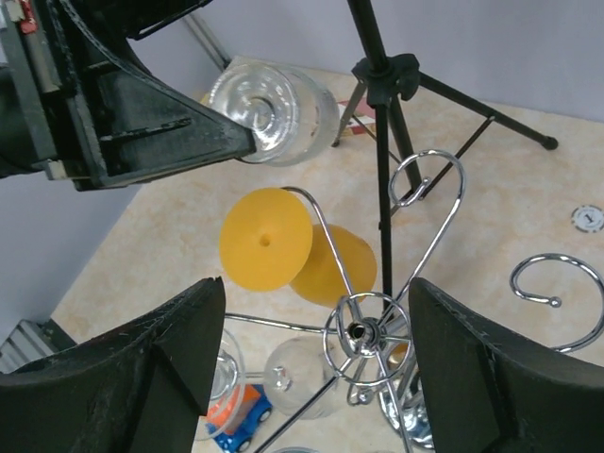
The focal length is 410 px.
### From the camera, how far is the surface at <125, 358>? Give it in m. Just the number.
0.079

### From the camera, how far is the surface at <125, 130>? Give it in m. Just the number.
0.230

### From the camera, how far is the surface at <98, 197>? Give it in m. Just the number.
0.908

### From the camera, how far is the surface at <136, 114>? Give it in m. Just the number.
0.228

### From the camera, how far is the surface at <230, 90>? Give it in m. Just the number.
0.235

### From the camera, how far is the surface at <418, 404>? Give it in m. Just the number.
0.490

